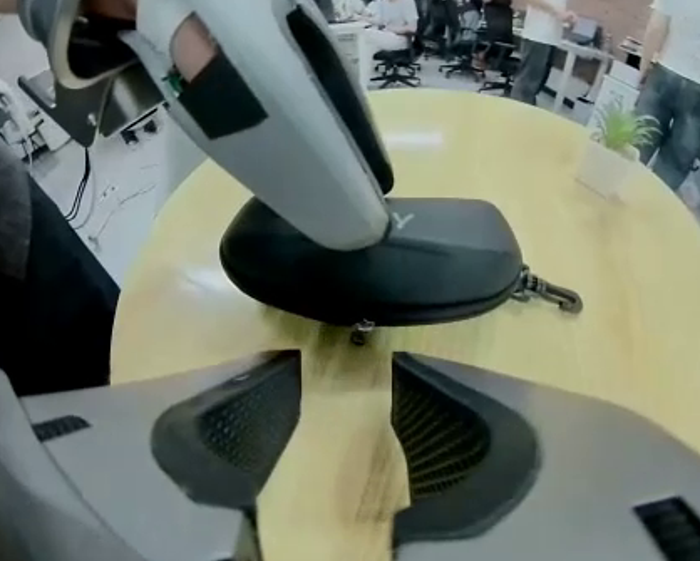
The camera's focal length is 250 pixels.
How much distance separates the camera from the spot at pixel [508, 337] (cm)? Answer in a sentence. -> In camera coordinates, the spot at pixel [508, 337] has a depth of 13.3 centimetres.
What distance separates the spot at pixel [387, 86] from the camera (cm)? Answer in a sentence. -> Measured from the camera, the spot at pixel [387, 86] is 230.7 centimetres away.
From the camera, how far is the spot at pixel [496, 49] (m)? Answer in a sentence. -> From the lens, the spot at pixel [496, 49] is about 1.641 metres away.
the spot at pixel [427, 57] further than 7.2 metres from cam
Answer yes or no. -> No
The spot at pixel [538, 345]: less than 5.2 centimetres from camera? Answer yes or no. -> No
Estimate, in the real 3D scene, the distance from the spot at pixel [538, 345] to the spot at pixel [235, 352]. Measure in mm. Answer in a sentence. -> In the real scene, the spot at pixel [538, 345] and the spot at pixel [235, 352] are separated by 179 millimetres, point to point.
